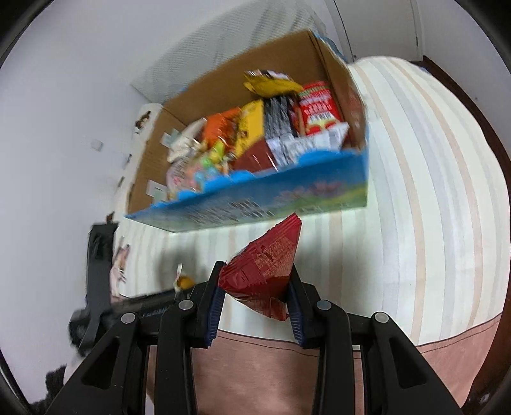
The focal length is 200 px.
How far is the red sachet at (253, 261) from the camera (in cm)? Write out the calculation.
Real size ≈ 3.0 cm
Edges: (232, 258), (292, 267)
Size in the image = √((292 − 232)² + (267 − 258)²) = 61 px
Depth = focal length × real size / size in the image = 200 × 3.0 / 61 = 9.8 cm
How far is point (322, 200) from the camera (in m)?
0.193
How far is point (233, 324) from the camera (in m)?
0.254
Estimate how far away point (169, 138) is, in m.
0.378
